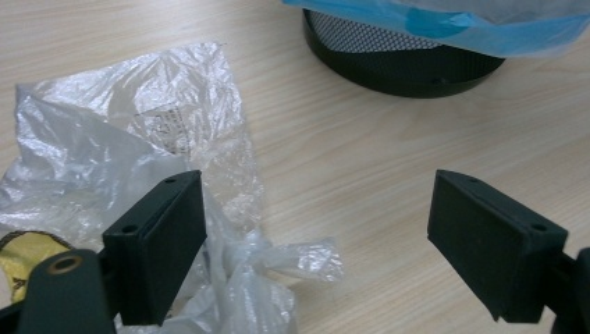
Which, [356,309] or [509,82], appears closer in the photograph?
[356,309]

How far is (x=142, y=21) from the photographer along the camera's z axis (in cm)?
28.7

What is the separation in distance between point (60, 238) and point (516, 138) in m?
0.315

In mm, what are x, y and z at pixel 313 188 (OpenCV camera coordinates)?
(12, 14, 203)

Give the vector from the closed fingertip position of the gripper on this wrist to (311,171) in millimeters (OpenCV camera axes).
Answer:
(1, -4, 96)

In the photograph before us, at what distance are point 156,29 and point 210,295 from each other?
0.246 metres

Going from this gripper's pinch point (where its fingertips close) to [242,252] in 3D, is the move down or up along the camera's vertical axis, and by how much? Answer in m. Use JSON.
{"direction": "down", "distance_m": 0.042}

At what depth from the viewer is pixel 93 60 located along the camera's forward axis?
0.846 feet

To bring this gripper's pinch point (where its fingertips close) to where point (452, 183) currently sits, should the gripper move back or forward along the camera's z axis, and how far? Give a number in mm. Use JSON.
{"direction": "back", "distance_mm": 26}

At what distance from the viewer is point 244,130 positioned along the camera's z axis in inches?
8.88

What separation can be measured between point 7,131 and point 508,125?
0.378m

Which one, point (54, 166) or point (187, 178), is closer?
point (187, 178)

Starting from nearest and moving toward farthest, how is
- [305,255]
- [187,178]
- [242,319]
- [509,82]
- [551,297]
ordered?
1. [551,297]
2. [187,178]
3. [242,319]
4. [305,255]
5. [509,82]

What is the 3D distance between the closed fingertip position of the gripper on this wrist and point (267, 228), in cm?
8.6

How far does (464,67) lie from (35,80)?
34.7 cm

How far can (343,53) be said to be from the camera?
9.68 inches

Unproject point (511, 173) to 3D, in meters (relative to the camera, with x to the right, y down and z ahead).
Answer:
(0.155, 0.004, 0.215)

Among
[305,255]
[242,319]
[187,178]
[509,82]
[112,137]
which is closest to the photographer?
[187,178]

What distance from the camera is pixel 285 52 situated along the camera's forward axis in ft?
0.884

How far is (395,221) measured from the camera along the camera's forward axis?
0.194 meters

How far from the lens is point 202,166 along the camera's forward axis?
0.209m

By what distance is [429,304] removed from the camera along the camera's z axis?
6.70 inches

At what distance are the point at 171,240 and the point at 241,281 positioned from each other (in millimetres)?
95

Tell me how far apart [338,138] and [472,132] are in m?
0.104

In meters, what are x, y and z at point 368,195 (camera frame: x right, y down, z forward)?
(0.049, 0.019, 0.202)

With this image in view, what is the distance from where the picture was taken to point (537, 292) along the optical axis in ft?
0.218

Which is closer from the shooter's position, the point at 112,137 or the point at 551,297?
the point at 551,297
